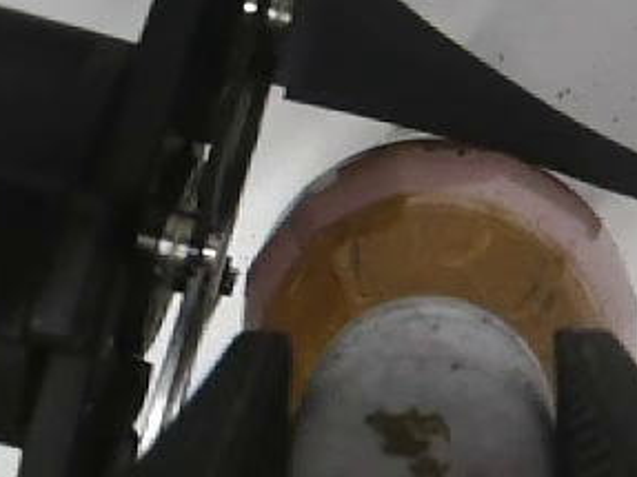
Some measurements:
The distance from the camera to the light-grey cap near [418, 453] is 11.1 centimetres.
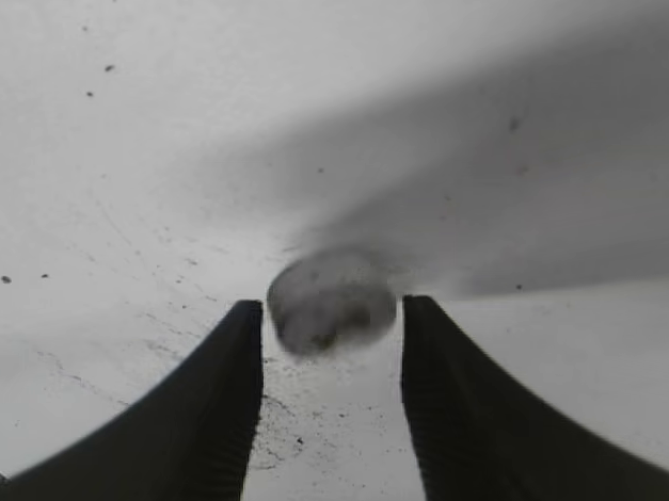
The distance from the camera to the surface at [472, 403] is 7.8 centimetres.
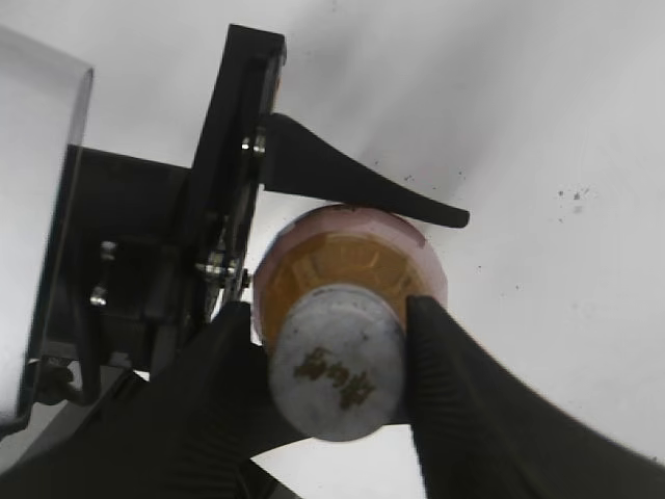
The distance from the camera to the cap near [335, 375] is 10.3 centimetres.
